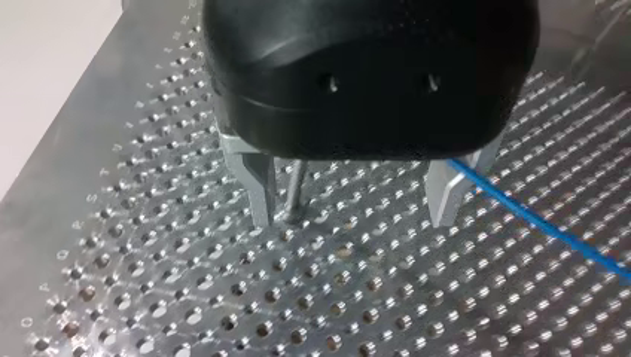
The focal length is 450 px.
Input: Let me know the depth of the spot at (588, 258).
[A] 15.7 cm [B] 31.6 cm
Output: B
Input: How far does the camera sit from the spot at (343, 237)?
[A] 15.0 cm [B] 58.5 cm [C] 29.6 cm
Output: C
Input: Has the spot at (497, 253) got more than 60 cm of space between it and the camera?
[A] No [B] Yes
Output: A
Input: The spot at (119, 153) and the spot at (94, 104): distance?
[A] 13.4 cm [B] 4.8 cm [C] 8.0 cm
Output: B
